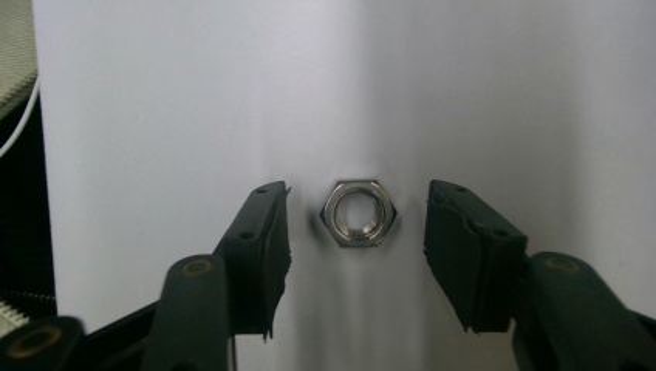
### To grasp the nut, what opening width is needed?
around 2.4 cm

